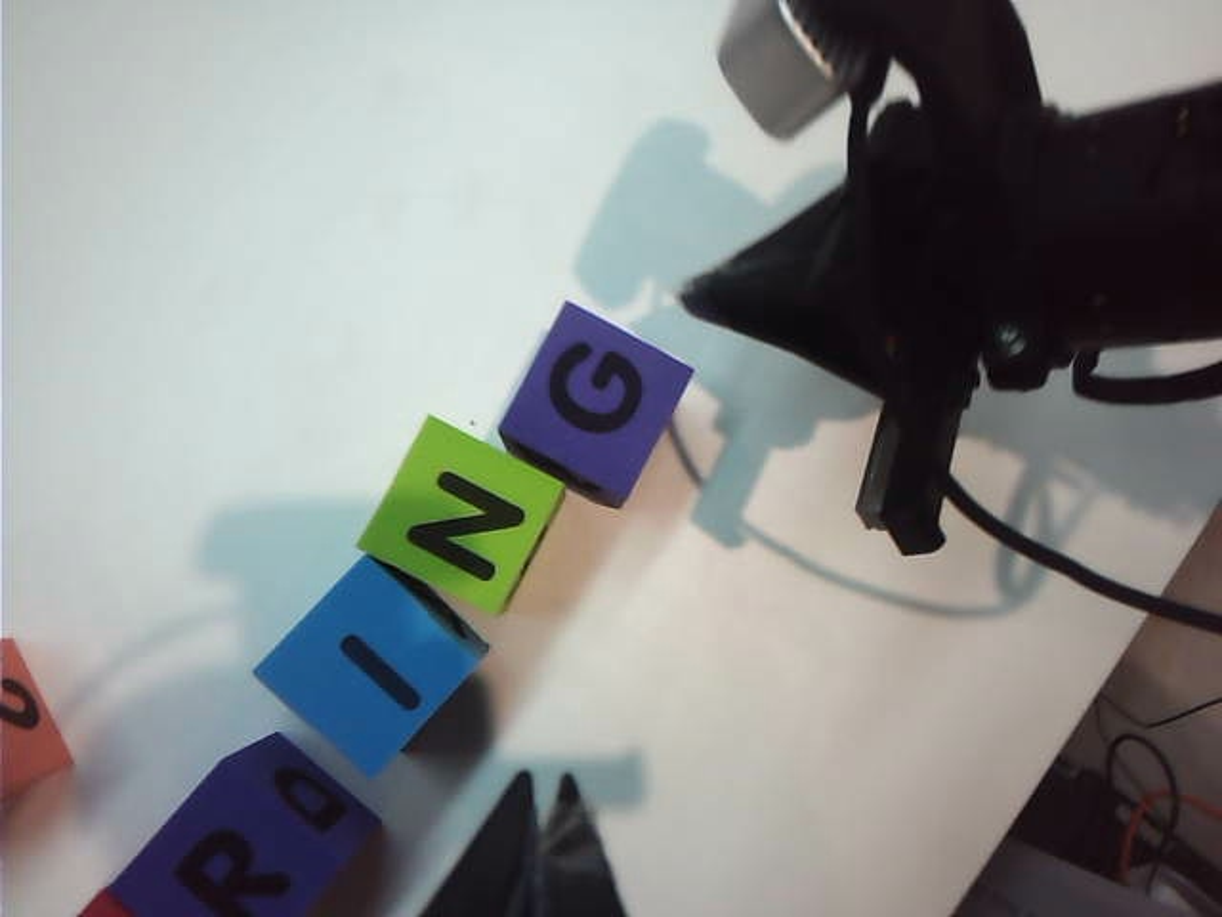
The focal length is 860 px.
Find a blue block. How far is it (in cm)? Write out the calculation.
Position in the image: (379, 654)
Edge pixels: (315, 607), (431, 715)
Apparent size = sqrt((431 - 315)^2 + (715 - 607)^2) = 158 px
True size ≈ 5.0 cm
Depth = focal length * true size / apparent size = 860 * 5.0 / 158 = 27.2 cm
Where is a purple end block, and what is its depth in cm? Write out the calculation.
Position in the image: (600, 392)
Edge pixels: (556, 474), (631, 335)
Apparent size = sqrt((631 - 556)^2 + (474 - 335)^2) = 158 px
True size ≈ 5.4 cm
Depth = focal length * true size / apparent size = 860 * 5.4 / 158 = 29.4 cm
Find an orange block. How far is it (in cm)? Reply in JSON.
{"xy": [31, 744], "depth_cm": 29.3}
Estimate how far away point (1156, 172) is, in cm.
18.5
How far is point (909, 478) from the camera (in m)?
0.198
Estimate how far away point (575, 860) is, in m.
0.081
